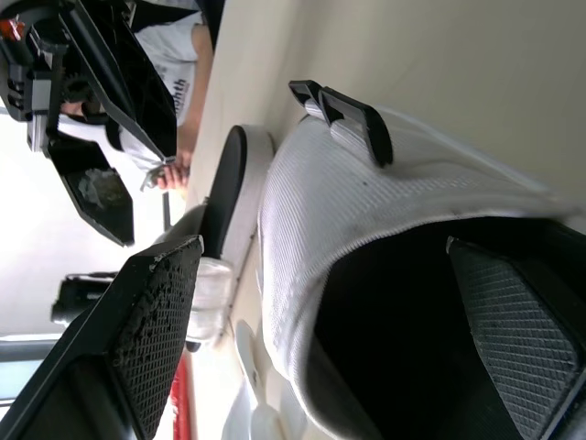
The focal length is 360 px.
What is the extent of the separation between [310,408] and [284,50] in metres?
0.276

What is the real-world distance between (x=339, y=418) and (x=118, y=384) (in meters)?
0.056

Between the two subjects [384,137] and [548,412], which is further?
[384,137]

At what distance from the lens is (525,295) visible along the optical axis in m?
0.066

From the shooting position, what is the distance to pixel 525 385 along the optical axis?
2.65 inches

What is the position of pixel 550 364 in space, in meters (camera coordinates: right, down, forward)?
(0.044, 0.025, 0.061)

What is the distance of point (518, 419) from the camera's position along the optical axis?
0.070m

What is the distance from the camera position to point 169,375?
7.4cm

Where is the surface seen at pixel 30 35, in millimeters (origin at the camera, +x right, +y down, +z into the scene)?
(-114, -80, 153)

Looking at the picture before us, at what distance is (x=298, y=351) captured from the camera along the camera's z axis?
0.245 ft

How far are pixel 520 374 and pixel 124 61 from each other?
0.142 m

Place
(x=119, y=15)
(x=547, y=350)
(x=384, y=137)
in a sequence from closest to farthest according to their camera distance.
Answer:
(x=547, y=350), (x=384, y=137), (x=119, y=15)

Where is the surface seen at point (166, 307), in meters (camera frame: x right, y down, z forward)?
(-0.026, 0.018, 0.073)

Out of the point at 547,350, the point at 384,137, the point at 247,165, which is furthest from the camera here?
the point at 247,165

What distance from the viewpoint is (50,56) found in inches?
6.15

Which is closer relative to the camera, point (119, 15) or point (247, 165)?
point (119, 15)

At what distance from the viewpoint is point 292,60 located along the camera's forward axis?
27.2cm

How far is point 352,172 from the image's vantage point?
0.094 m

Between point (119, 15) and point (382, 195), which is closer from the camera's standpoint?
point (382, 195)

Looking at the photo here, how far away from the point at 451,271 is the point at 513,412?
1.71 inches

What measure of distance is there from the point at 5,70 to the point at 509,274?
214mm

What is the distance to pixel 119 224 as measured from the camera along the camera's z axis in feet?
0.556

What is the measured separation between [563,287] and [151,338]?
0.248 ft
